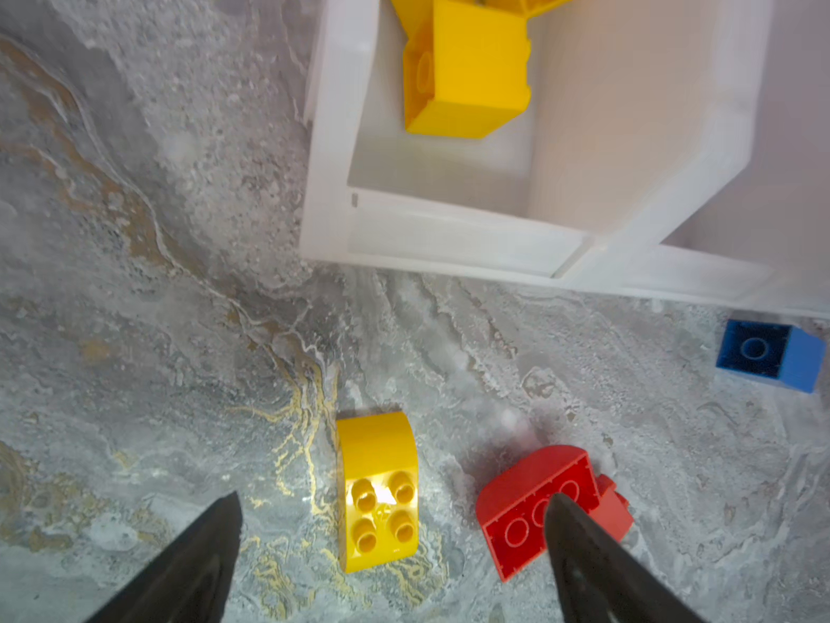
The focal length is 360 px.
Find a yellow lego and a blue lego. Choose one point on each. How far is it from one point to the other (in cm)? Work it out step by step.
Yellow lego: at (377, 453), depth ≈ 14.8 cm
Blue lego: at (771, 352), depth ≈ 21.5 cm
Offset in the image plane ≈ 23.8 cm
Depth offset = 21.5 - 14.8 = 6.7 cm
Total distance = sqrt(offset in the image plane^2 + depth offset^2) = sqrt(23.8^2 + 6.7^2) = 24.7 cm
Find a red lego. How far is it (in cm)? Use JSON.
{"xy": [556, 469], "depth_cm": 17.2}
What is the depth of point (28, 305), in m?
0.121
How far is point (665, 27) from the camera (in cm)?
11.4
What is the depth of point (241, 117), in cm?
13.7
